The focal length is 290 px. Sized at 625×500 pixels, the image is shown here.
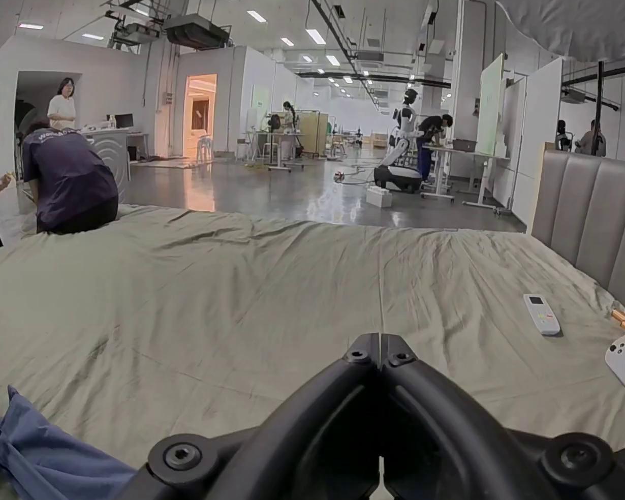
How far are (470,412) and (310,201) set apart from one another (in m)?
3.579

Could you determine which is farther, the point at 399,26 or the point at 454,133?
the point at 399,26

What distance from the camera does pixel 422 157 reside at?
409.6 cm

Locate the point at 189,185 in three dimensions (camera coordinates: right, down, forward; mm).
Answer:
(-2037, -978, 4433)

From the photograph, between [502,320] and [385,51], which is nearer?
[502,320]

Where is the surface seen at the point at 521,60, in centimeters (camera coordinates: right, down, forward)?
(427.8, -406.4, 406.4)

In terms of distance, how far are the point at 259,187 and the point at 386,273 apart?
3907 millimetres

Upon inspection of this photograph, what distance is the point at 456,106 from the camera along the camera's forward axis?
4616mm

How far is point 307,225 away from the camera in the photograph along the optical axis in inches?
40.09

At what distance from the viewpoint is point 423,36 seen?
214.76 inches

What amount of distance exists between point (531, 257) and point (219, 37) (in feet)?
25.869

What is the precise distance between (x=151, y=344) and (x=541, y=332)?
0.688 metres

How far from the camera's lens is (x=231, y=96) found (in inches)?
254.12

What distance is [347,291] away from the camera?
0.615 metres

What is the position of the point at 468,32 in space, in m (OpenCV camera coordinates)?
(2.918, -4.372, 4.029)

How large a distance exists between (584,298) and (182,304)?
90.3 centimetres

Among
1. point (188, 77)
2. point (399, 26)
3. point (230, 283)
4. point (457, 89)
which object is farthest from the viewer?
point (188, 77)

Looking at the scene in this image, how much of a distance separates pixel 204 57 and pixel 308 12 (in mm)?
2903

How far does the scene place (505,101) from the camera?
3.060 m

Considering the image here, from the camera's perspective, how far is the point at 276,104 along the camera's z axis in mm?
6954

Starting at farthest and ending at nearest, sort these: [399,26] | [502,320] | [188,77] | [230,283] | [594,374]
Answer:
[188,77], [399,26], [230,283], [502,320], [594,374]

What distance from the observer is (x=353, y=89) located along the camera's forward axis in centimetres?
643.6

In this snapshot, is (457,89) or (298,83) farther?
(298,83)
